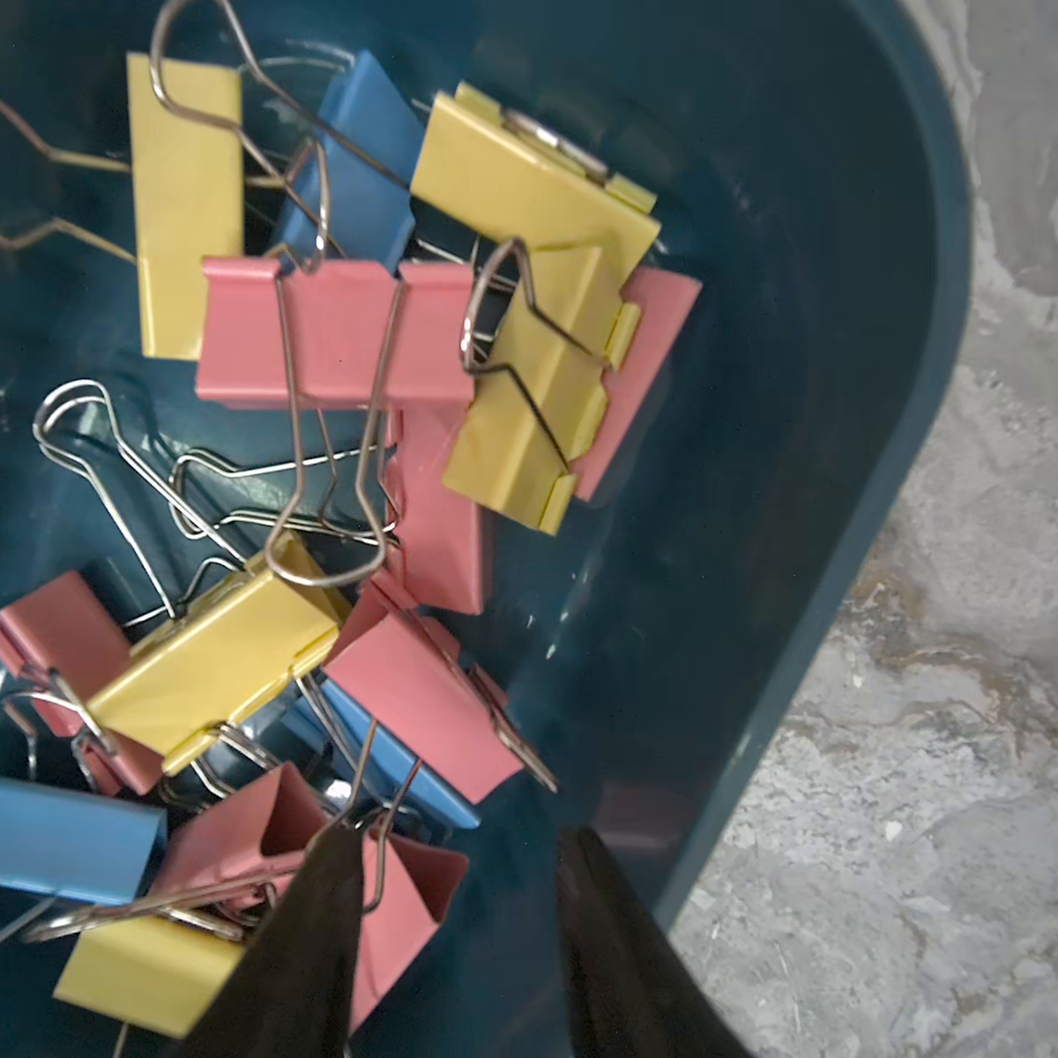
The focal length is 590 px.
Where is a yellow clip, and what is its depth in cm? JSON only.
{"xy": [518, 185], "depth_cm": 11.9}
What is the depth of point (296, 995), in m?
0.061
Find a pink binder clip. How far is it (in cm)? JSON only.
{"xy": [336, 299], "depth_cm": 11.0}
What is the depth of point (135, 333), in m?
0.142
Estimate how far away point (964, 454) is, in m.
0.160
